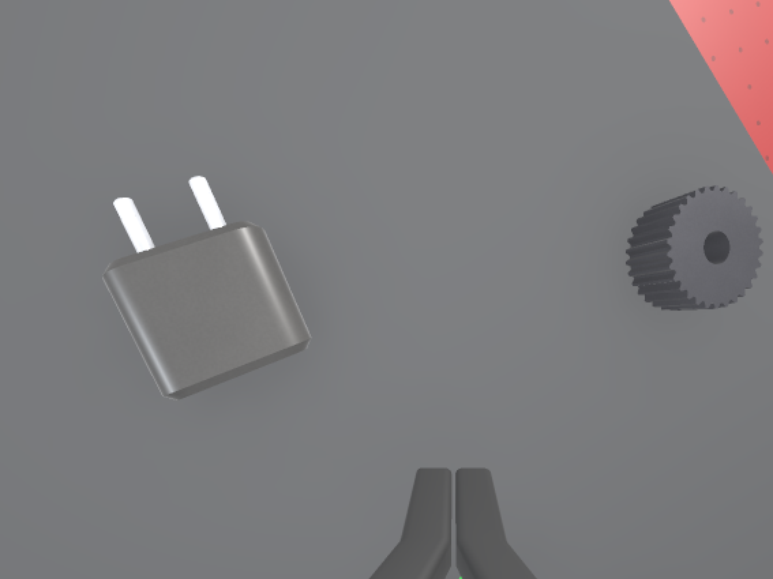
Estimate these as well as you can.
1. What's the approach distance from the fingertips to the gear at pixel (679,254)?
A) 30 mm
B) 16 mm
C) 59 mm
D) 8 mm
C)
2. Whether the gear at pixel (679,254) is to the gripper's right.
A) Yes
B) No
A)
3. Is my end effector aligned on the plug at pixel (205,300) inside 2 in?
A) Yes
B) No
B)
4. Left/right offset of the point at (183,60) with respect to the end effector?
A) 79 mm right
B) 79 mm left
B)
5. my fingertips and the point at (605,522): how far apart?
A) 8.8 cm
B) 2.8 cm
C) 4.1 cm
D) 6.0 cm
A)
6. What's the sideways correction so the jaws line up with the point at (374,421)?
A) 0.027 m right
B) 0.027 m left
B)
